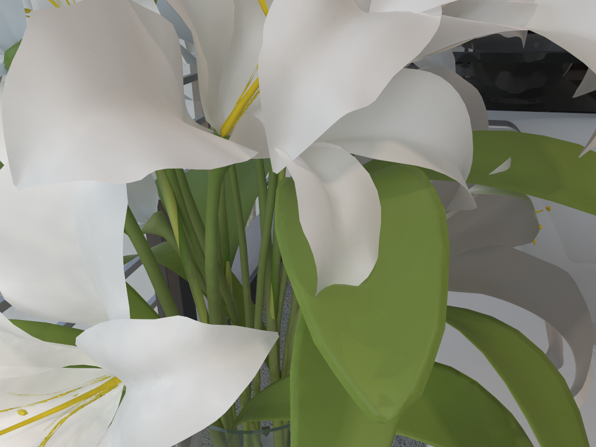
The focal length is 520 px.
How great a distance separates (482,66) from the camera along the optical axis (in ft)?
10.8

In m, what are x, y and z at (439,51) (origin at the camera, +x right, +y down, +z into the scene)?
(0.08, -0.09, 0.28)

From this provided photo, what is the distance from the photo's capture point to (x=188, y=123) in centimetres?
20

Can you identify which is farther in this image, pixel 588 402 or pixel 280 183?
pixel 588 402

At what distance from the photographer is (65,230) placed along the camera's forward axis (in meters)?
0.20

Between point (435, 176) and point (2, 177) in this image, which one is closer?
point (2, 177)

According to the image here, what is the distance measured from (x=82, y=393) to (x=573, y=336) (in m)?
0.26

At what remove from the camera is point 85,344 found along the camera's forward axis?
0.18m

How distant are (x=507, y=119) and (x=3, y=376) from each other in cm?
217

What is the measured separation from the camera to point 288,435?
34 cm

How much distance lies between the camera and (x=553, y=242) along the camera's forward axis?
1983 mm

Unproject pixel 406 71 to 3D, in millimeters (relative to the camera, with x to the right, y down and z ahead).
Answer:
(44, -60, 209)

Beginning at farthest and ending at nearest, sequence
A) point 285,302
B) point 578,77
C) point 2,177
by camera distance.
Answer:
point 578,77 > point 285,302 > point 2,177

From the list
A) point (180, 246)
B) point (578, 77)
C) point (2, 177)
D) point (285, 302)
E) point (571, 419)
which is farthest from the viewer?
point (578, 77)

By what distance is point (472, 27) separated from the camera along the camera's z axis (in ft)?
0.60

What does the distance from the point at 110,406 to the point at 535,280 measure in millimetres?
237

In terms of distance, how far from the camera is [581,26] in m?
0.17

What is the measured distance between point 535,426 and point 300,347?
0.36ft

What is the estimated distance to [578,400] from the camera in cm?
28

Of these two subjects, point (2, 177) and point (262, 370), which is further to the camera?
point (262, 370)

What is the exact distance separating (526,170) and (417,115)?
0.08 meters

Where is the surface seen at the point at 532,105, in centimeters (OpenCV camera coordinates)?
(150, -72, 330)

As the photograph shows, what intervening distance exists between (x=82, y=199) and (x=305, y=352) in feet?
0.35
